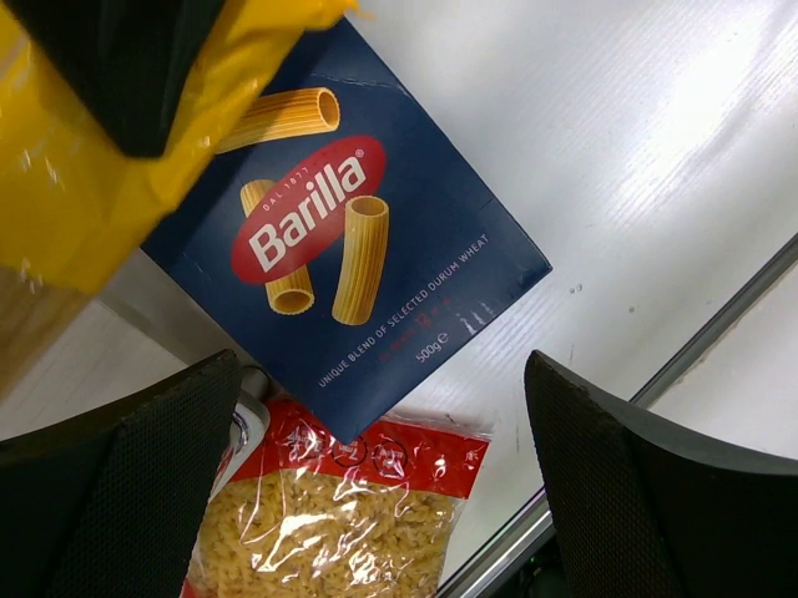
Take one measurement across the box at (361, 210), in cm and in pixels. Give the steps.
Actual size ≈ 13.5 cm
Endpoints: (223, 328), (446, 138)
Size in pixels = √((446 - 223)² + (328 - 138)²) = 293 px
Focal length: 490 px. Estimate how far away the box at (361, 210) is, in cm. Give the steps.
Depth = focal length × actual size / size in pixels = 490 × 13.5 / 293 = 22.6 cm
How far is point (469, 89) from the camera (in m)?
0.284
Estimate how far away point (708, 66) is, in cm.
28.5
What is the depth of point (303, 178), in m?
0.218
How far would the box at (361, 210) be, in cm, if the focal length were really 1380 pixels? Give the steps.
Depth = focal length × actual size / size in pixels = 1380 × 13.5 / 293 = 63.6 cm
